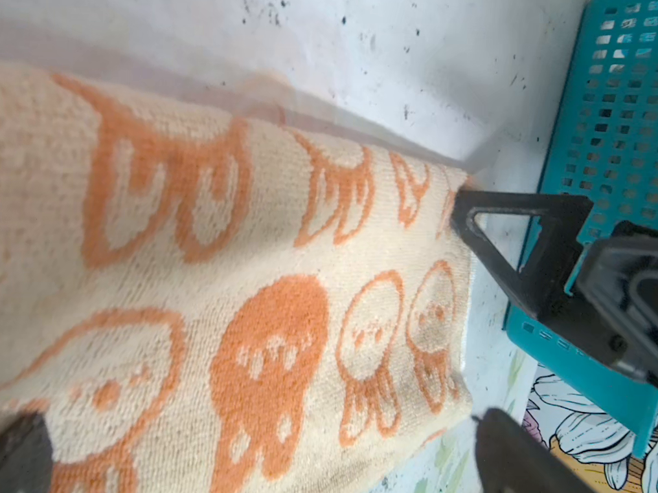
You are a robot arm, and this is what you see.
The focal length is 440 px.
1. From the camera's perspective, does the towel at (187, 278) sit right or left of the hand?
left
2. To be centred horizontally in the shot, must the teal basket at (623, 149) move to the right or to the left?
left
3. quick depth q: does the towel at (187, 278) need to go farther from the cam or closer to the cam to get to the teal basket at (623, 149)?
farther
